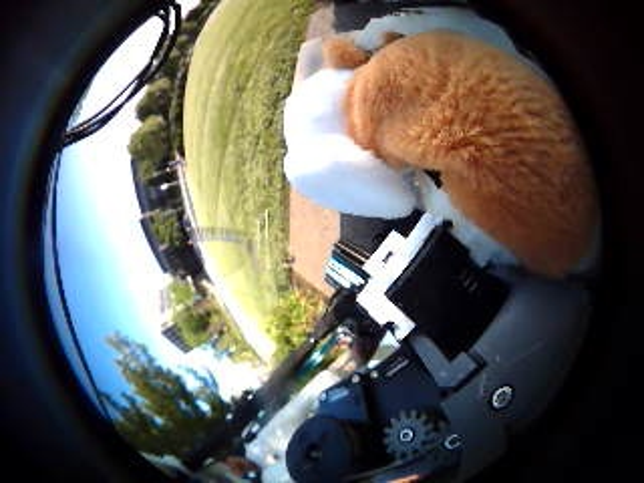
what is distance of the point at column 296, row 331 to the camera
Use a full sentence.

From where the picture was taken, the point at column 296, row 331 is about 1.734m away.

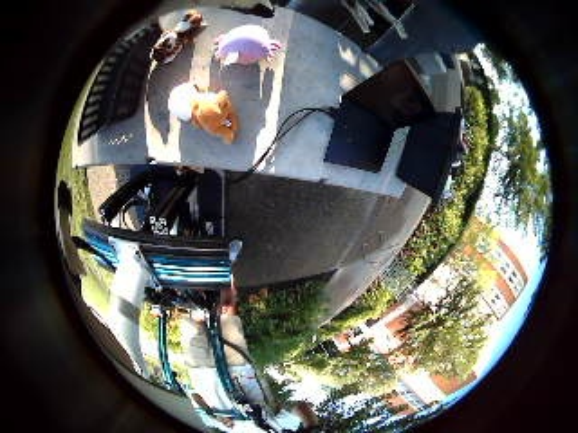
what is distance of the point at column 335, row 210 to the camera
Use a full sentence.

From where the picture was taken, the point at column 335, row 210 is about 1.353m away.

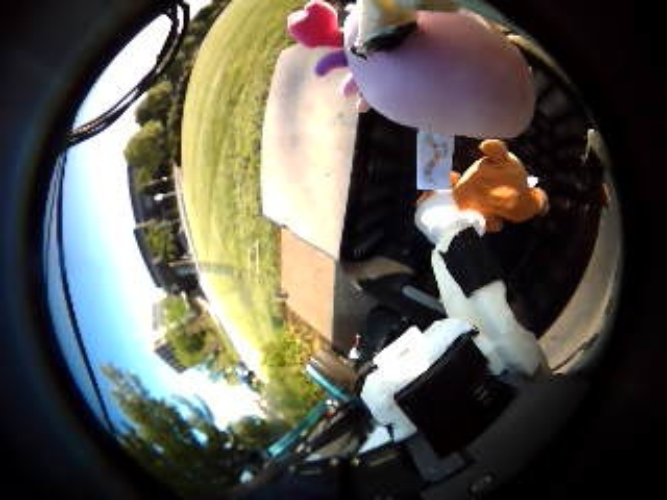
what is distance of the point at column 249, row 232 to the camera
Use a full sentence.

From where the picture was taken, the point at column 249, row 232 is about 1.973m away.

